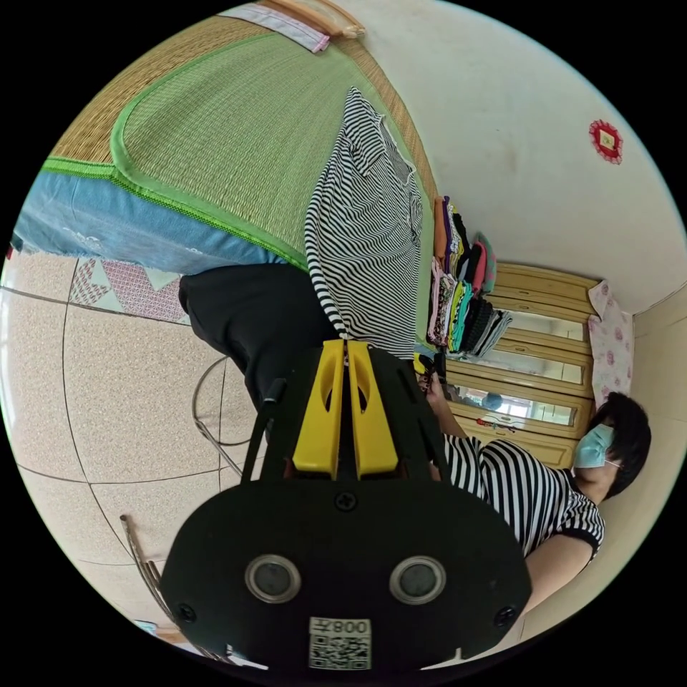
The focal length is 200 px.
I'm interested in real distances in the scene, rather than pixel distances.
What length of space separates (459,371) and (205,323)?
7.219 ft

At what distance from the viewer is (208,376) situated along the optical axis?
2.491 feet

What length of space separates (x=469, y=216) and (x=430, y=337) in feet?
3.765

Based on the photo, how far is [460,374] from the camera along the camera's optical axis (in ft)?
6.308

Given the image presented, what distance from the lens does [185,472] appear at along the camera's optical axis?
666mm

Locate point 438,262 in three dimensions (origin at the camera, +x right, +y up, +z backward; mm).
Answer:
(591, 543, -1136)

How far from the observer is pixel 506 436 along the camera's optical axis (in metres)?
1.567

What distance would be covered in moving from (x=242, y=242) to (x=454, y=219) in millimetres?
1345

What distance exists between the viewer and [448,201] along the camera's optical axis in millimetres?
1018

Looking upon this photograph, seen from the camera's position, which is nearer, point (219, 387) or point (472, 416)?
point (219, 387)

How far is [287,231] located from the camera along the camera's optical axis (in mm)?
277

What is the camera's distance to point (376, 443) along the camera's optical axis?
6.8 centimetres

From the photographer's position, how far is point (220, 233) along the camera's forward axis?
8.28 inches

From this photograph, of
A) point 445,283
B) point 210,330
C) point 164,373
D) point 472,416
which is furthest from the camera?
point 472,416

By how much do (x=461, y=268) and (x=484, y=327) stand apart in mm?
588

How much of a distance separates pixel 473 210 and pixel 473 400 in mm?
1802

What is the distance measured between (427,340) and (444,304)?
247mm

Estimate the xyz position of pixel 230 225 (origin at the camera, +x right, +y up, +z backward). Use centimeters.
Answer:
(-14.7, 15.8, -20.5)

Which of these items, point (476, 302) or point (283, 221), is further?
point (476, 302)

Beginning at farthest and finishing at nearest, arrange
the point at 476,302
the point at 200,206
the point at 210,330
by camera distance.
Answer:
the point at 476,302 → the point at 210,330 → the point at 200,206

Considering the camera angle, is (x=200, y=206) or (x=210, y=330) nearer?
(x=200, y=206)

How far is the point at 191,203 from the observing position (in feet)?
0.514

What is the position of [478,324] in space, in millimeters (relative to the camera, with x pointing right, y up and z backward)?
(1089, 196, -1433)
